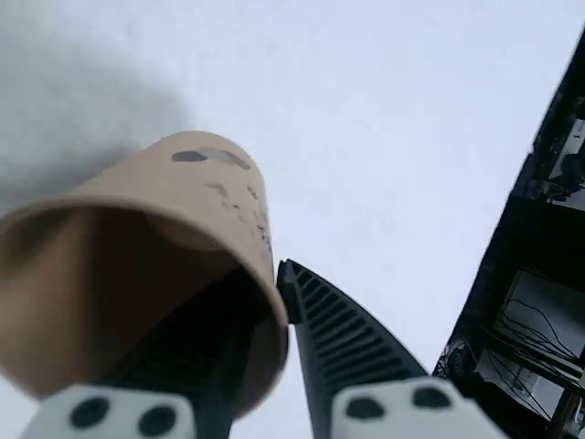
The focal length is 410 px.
For the spot at (527,74) and the spot at (56,254), how much farther from the camera is the first (cm)? No need to be exact.
23 cm
Estimate the camera's range to the spot at (116,144). Give it in cm. No need to be exact.
17 cm
Would you say the spot at (22,126) sits under 9.9 cm away from the camera? Return a boolean.
false
I want to know how far the spot at (90,294) is from the camera. Give it in cm. No need to be exact.
14 cm
Report the point-to-point distance between the spot at (49,128) and the spot at (56,254). Give it in cm. No need to be exact.
5 cm
Guess how far the spot at (525,305) is from the lens. Give it in cm. No need to be exact.
176 cm
What's the range from the camera to the spot at (49,128) (cm)? No need to be exact.
15 cm
Q: distance between the spot at (527,74) and the spot at (525,305) (cm)? No need to be exact.
169 cm
